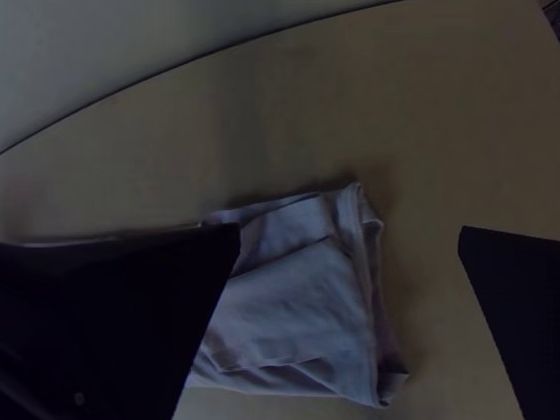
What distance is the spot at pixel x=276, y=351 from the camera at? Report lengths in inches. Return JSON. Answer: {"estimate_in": 13.1}
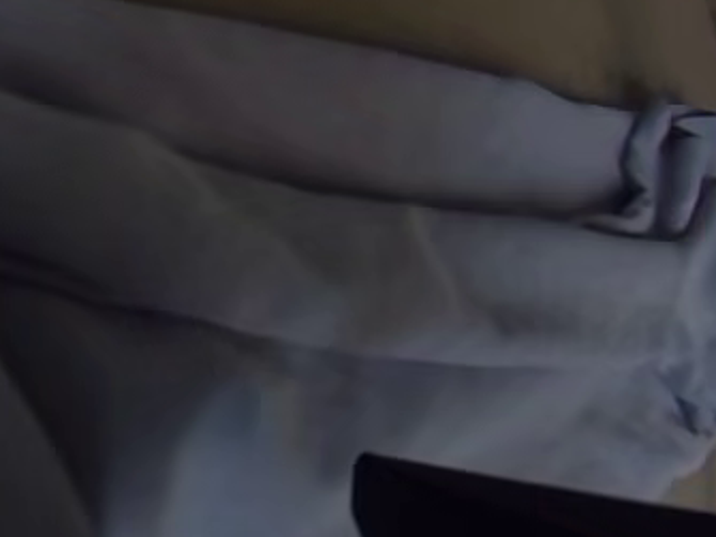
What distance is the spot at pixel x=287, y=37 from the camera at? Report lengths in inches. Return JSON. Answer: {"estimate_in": 6.5}
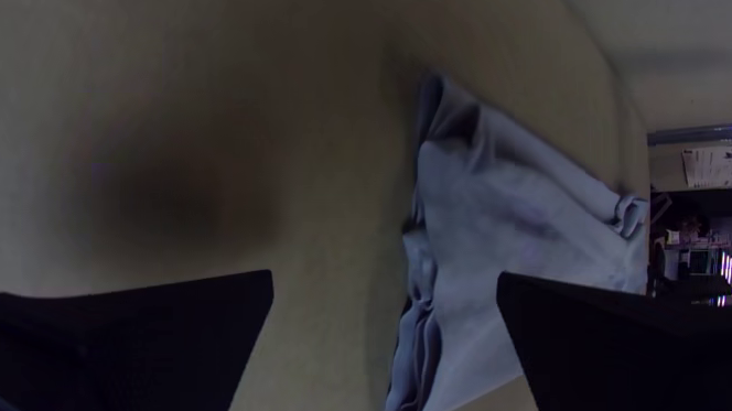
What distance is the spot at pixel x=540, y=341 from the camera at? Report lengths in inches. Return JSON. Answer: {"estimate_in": 3.1}
